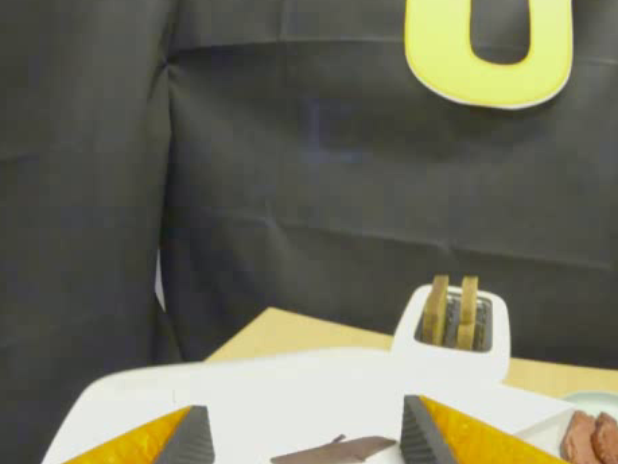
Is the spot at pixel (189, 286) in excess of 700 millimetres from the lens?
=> Yes
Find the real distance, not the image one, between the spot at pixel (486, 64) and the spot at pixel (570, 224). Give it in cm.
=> Approx. 34.5 centimetres
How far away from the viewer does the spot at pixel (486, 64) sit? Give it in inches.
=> Approx. 25.5 inches
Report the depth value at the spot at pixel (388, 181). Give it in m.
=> Approx. 0.756 metres
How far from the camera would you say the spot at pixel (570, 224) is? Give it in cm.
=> Approx. 64.3 centimetres
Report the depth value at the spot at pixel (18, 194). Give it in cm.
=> Approx. 62.8 centimetres
